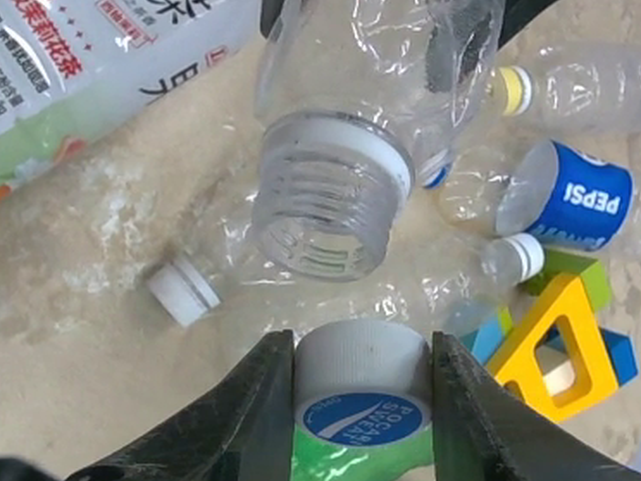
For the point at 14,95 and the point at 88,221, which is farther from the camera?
I think the point at 88,221.

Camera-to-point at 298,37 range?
I'd estimate 13.5 cm.

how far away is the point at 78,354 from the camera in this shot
Estimated at 33.2 cm.

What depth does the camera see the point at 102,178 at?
33.4 cm.

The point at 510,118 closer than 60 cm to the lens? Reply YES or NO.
YES.

